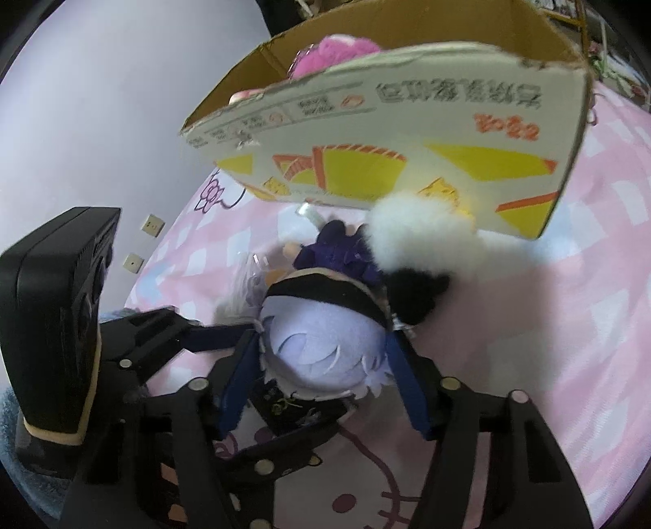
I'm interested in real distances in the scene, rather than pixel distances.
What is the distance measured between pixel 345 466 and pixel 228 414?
96 millimetres

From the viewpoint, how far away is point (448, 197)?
0.12 m

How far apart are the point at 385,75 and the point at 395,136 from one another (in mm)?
32

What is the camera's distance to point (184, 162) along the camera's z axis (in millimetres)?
912

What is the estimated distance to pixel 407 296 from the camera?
10.8 centimetres

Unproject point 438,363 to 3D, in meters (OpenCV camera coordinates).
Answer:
(0.061, 0.050, 0.118)

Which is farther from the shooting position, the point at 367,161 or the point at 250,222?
the point at 250,222

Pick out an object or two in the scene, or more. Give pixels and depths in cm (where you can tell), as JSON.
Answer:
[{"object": "box", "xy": [407, 121], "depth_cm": 8.0}, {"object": "white-and-black fluff", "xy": [419, 243], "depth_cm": 10.2}, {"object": "doll", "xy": [325, 346], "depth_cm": 10.0}, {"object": "pink plush", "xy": [337, 53]}]

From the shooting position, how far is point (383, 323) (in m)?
0.11

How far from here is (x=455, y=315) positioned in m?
0.12

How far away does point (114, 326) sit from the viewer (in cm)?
11.8

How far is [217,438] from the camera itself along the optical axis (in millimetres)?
62

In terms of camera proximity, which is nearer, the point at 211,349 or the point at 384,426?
the point at 384,426

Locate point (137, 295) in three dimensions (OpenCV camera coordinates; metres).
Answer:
(-0.314, 0.042, 0.337)

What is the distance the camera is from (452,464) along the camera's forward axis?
4.1 cm

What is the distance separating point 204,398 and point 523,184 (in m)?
0.15

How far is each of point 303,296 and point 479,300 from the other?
95 mm

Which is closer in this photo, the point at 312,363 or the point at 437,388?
the point at 437,388
